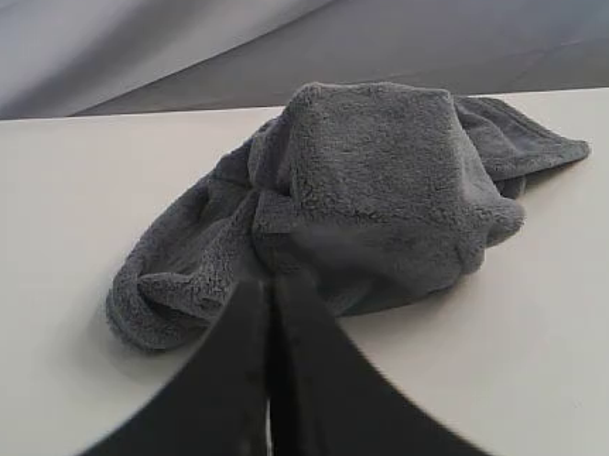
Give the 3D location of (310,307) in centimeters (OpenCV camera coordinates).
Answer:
(0.1, 1.2, 10.5)

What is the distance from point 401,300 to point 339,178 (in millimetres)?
90

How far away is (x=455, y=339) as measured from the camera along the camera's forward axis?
1.332 ft

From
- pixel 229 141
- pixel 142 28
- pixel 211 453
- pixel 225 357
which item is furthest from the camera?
pixel 142 28

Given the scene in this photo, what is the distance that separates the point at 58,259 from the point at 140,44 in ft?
2.206

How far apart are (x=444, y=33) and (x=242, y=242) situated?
2.811 feet

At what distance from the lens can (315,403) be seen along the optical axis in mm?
79

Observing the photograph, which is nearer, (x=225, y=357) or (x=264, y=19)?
(x=225, y=357)

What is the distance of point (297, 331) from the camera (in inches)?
3.83

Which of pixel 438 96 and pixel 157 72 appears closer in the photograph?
pixel 438 96

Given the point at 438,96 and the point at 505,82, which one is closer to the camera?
the point at 438,96

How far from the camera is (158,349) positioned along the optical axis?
0.406 m

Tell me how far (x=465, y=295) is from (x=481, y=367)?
60 mm

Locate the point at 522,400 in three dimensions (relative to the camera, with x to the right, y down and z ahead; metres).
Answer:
(0.109, 0.086, 0.369)

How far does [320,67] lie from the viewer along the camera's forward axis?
1.140 m

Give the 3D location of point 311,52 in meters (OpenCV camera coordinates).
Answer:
(0.012, -0.287, 1.125)

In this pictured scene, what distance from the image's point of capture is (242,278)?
38.1 centimetres

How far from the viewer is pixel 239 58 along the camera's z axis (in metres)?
1.114

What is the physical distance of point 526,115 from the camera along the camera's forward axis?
25.77 inches

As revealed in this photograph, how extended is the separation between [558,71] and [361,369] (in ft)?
4.025

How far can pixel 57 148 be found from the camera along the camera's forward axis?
0.633m

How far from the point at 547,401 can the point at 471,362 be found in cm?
4.2

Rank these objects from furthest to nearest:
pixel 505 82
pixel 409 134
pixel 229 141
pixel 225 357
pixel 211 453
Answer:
1. pixel 505 82
2. pixel 229 141
3. pixel 409 134
4. pixel 225 357
5. pixel 211 453
